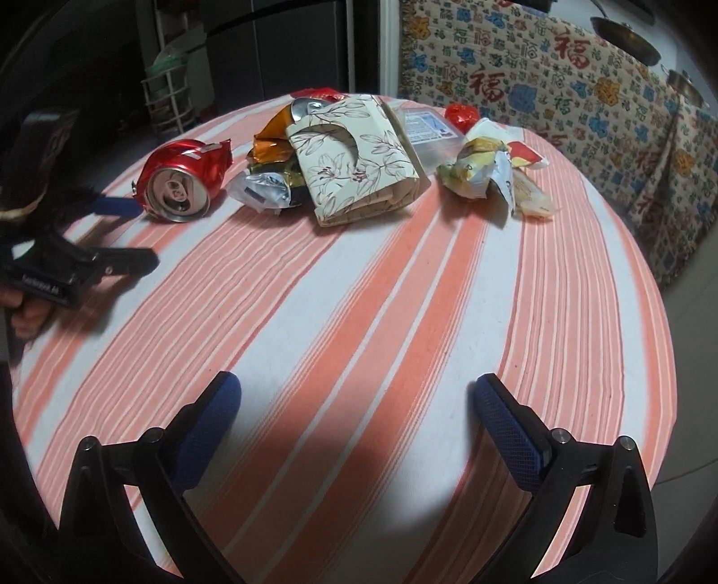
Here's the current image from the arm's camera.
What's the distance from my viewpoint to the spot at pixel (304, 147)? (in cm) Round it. 17 centimeters.
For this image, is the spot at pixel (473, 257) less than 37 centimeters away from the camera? Yes.
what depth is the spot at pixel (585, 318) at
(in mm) 125 millimeters.
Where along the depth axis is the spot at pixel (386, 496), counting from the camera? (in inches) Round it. 3 inches.
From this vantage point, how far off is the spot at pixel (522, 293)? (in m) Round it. 0.14 meters.
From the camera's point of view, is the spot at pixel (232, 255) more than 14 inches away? No.
